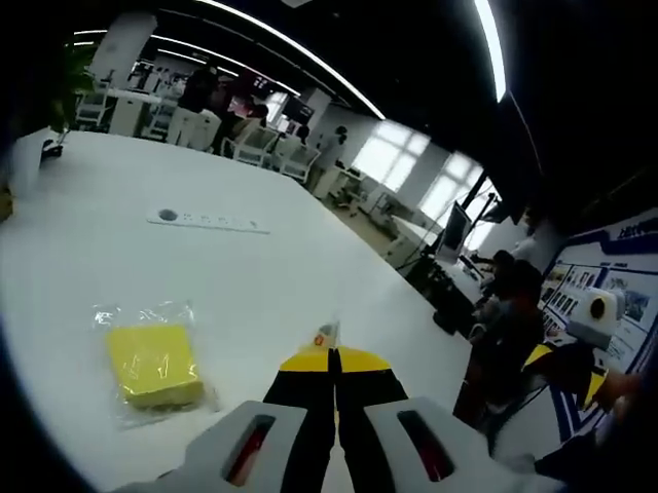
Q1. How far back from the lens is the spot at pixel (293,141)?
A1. Approx. 285.4 centimeters.

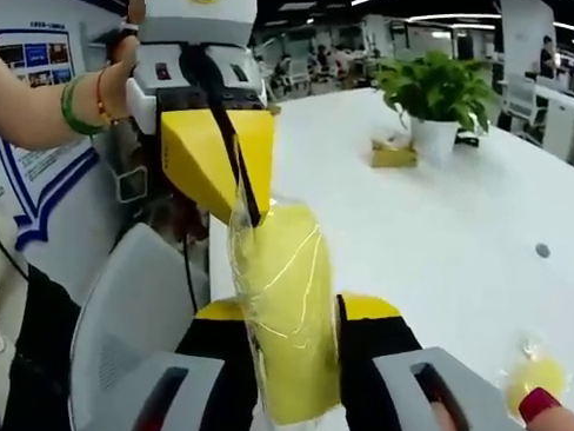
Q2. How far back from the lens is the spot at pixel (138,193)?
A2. Approx. 172.4 centimeters.

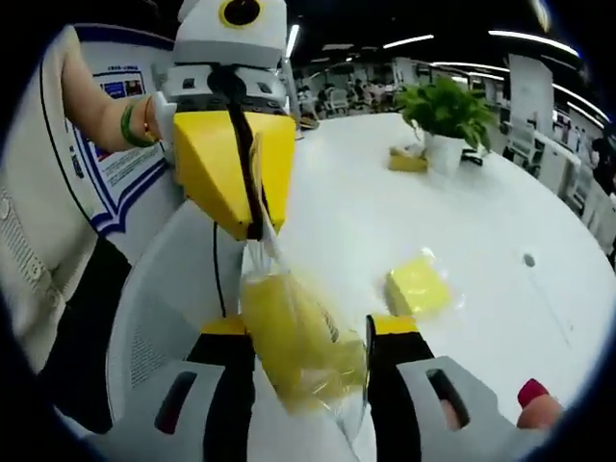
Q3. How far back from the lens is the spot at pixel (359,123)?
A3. Approx. 127.7 centimeters.

